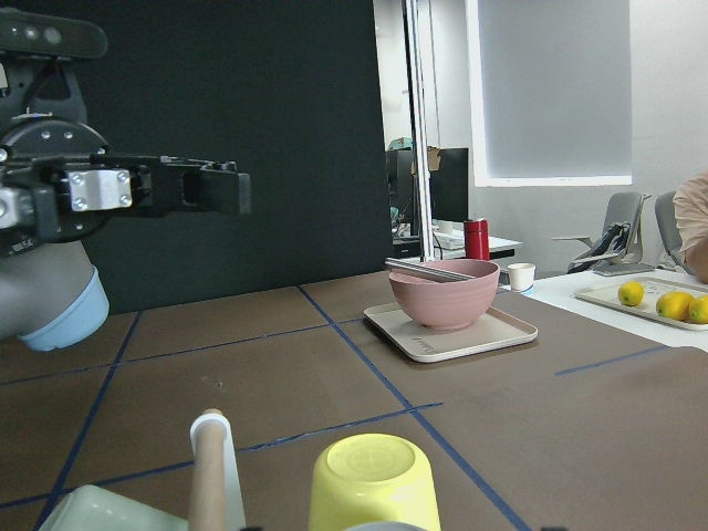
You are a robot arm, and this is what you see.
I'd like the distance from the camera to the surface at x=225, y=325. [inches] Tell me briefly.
The surface at x=225, y=325 sits 42.1 inches from the camera.
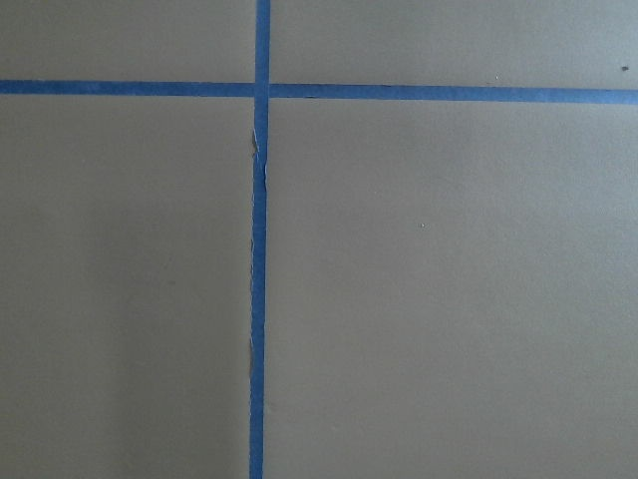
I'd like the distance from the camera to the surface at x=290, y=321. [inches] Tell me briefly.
The surface at x=290, y=321 sits 13.2 inches from the camera.
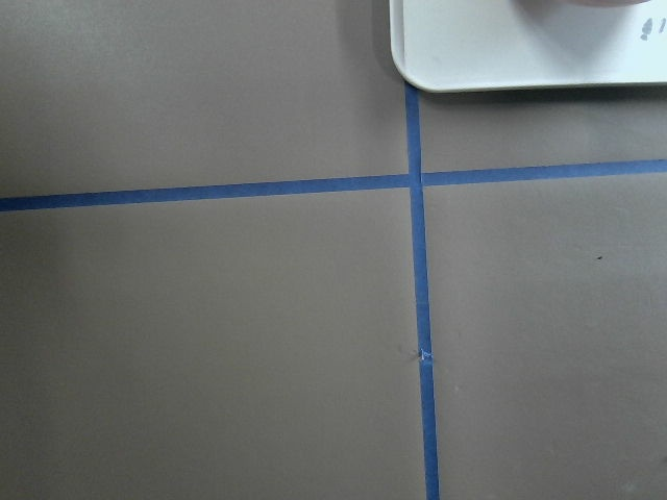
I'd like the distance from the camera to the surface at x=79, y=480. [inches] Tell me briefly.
The surface at x=79, y=480 sits 14.5 inches from the camera.
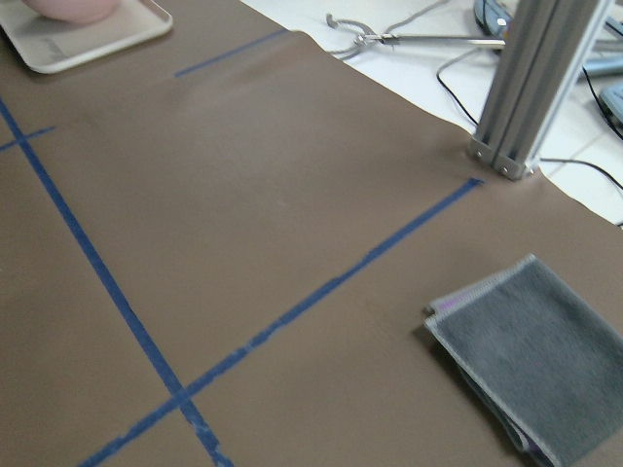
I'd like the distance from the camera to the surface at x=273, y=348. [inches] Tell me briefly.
The surface at x=273, y=348 sits 14.0 inches from the camera.
